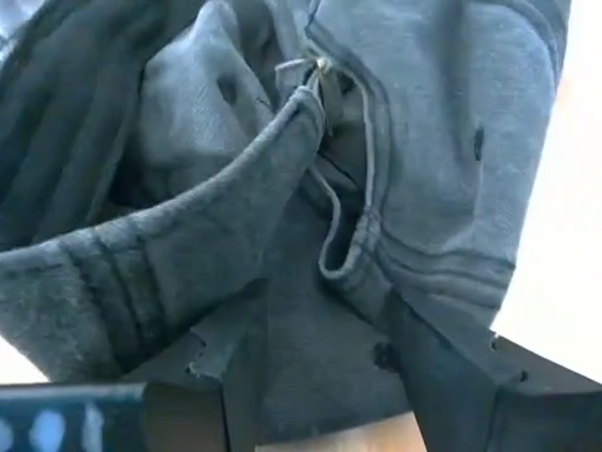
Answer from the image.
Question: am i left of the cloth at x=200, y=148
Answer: No

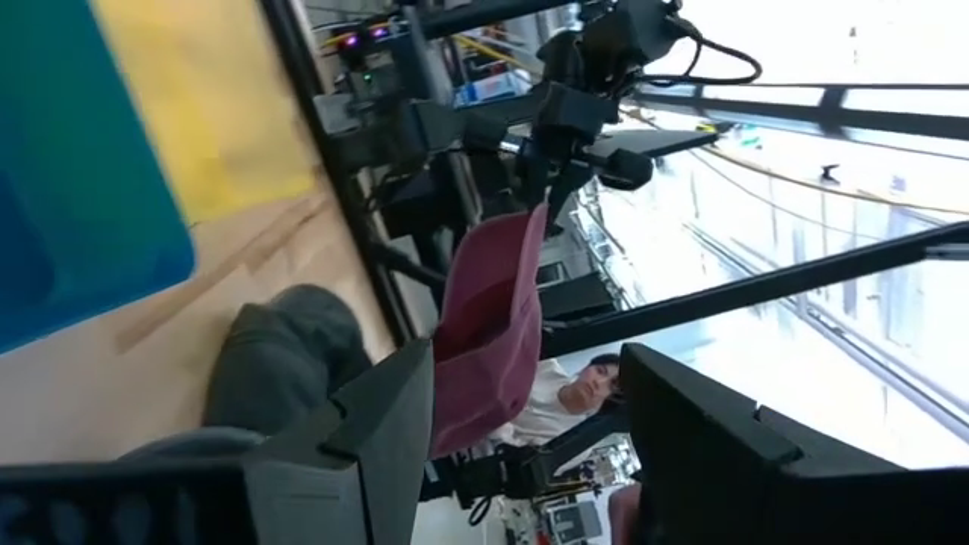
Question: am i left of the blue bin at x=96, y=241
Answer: No

